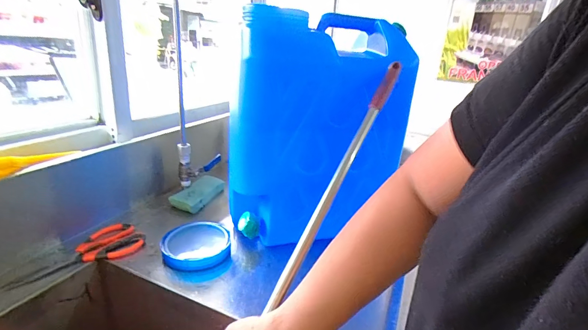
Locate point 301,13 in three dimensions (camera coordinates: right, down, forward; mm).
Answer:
(12, -235, 503)

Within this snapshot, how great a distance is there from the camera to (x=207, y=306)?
0.477 meters

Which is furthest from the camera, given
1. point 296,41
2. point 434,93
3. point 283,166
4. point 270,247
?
point 434,93

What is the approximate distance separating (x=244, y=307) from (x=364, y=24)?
1.719ft

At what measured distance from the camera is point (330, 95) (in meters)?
0.548

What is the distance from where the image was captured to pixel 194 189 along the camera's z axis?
76.9cm

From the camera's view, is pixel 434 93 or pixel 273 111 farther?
pixel 434 93

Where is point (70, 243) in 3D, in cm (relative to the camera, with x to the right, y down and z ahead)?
(-40.0, 14.0, 58.0)

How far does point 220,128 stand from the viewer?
935mm

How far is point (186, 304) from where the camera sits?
19.62 inches

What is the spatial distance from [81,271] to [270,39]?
0.477 metres

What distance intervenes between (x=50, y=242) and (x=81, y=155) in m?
0.155

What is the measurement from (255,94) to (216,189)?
37.8 cm

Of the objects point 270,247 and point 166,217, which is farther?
point 166,217

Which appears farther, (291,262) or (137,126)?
(137,126)

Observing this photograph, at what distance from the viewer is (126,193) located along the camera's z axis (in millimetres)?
692

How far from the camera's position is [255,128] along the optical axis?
0.526 m

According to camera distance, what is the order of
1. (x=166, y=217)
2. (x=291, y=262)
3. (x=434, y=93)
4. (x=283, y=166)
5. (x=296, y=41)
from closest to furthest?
1. (x=291, y=262)
2. (x=296, y=41)
3. (x=283, y=166)
4. (x=166, y=217)
5. (x=434, y=93)

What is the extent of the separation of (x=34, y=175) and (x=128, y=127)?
0.739 feet

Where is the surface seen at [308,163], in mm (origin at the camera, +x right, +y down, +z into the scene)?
(26, -3, 572)

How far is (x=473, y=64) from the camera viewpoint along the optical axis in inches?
66.93

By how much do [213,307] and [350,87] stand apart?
0.411 metres

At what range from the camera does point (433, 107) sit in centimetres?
179.3
